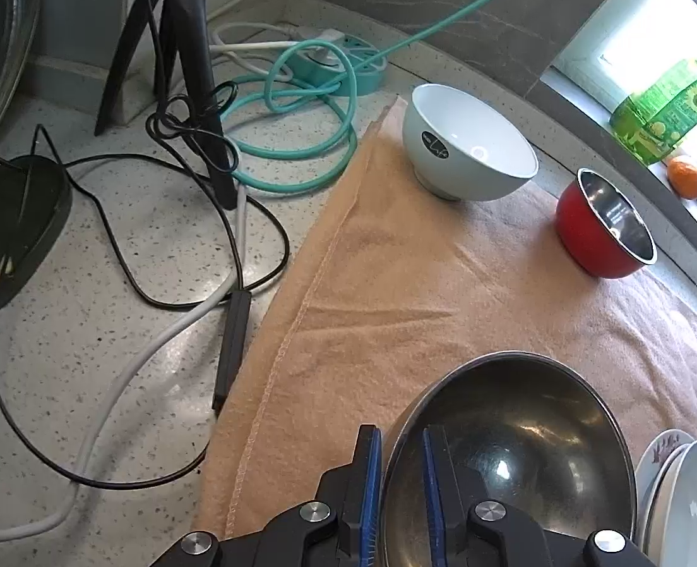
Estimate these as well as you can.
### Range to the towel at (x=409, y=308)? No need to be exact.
Looks like 23 centimeters.

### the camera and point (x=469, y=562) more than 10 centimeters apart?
No.

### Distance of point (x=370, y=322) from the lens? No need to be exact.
The depth is 22 centimeters.

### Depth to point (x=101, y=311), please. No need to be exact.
Around 21 centimeters.

